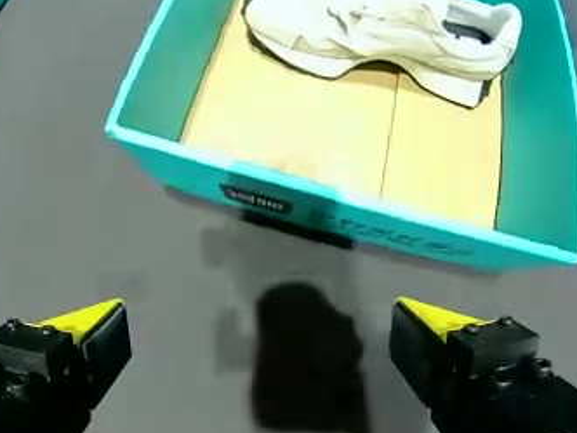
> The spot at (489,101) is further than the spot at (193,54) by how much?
The distance from the camera to the spot at (489,101) minus the distance to the spot at (193,54) comes out to 5.9 centimetres.
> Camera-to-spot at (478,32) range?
From the viewpoint of this photo, the spot at (478,32) is 33.4 centimetres away.
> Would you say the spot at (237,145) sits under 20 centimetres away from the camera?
No
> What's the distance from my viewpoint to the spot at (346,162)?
In this image, the depth of the spot at (346,162) is roughly 36.1 centimetres.
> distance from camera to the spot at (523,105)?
The depth at the spot at (523,105) is 33.2 centimetres.
